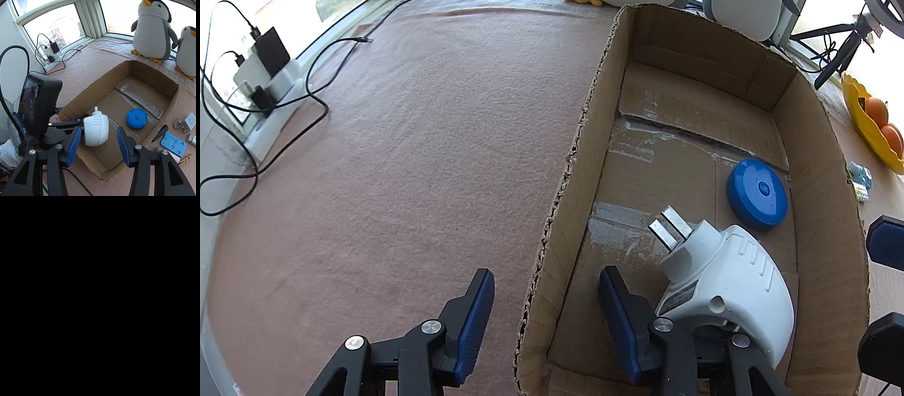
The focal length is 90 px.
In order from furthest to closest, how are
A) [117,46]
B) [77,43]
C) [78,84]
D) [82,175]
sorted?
[77,43] > [117,46] > [78,84] > [82,175]

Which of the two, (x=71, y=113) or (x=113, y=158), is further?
(x=71, y=113)

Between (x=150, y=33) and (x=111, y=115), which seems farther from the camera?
(x=150, y=33)

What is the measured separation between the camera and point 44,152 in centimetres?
6.4

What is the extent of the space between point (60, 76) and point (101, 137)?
341 mm

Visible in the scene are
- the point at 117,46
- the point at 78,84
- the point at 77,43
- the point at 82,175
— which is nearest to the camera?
the point at 82,175

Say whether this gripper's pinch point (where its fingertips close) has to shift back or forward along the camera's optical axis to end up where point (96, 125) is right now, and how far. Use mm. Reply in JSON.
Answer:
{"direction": "forward", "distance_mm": 34}

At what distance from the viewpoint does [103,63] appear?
36.7 cm

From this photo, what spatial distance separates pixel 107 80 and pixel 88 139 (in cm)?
15.7

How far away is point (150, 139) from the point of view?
12.5 centimetres

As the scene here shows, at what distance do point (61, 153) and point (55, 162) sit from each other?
14 millimetres

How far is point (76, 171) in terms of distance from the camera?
165 mm

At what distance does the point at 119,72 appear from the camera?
257 millimetres

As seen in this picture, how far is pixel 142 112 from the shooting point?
0.20 metres

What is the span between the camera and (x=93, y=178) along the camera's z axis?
0.491ft

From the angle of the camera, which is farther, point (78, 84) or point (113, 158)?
point (78, 84)

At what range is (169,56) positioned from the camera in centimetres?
27.7

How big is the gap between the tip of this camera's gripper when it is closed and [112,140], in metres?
0.09

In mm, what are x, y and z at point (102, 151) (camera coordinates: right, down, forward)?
(10, 118, 181)

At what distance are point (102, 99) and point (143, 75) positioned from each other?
14.4 centimetres

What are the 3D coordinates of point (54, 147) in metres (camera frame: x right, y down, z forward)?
(-0.040, 0.044, 0.069)

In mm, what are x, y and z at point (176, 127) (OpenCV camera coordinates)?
(201, 71, 164)

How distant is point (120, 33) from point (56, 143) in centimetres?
66.2

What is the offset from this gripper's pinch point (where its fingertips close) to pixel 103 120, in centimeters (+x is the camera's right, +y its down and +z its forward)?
(0.8, -0.4, 4.2)

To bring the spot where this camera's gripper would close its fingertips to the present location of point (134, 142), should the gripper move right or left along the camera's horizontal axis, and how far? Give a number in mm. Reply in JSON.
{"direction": "right", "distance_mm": 35}

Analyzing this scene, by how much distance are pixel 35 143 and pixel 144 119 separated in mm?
211

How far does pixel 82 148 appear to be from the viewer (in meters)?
0.17
